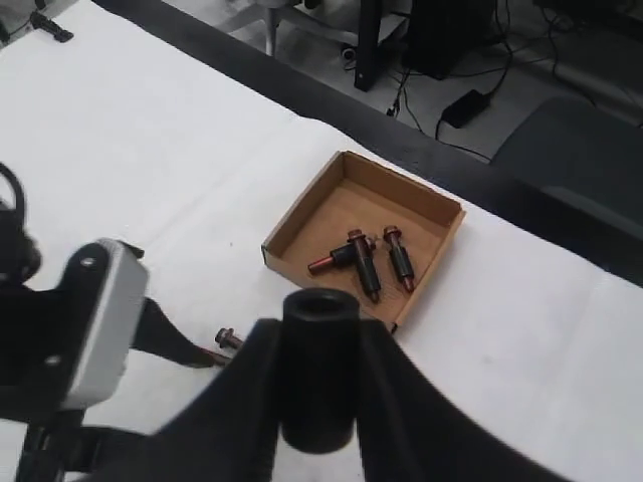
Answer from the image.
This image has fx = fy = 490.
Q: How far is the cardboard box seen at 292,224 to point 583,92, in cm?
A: 153.4 centimeters
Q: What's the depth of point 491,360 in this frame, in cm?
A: 46.4 centimeters
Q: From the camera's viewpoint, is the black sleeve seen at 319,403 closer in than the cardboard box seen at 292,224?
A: Yes
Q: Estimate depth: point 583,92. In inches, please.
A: 66.0 inches
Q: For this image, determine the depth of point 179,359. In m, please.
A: 0.328 meters
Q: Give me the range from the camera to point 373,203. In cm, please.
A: 55.9 centimeters
